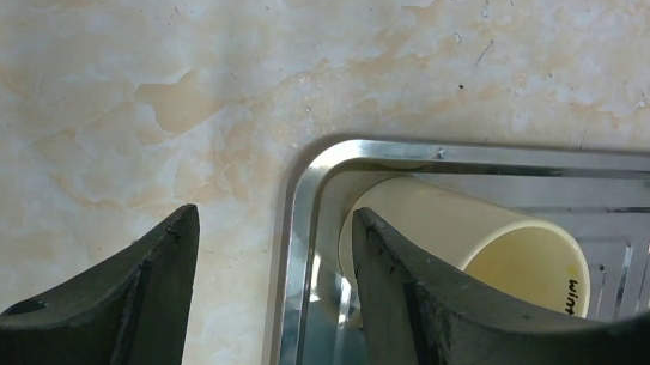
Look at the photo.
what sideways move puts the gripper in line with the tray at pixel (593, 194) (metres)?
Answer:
0.225 metres right
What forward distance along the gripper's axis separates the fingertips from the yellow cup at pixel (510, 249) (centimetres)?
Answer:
3.3 centimetres
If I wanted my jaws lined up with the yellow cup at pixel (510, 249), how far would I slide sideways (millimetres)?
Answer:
116 millimetres right
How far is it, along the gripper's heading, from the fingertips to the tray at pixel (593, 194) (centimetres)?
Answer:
11.4 centimetres
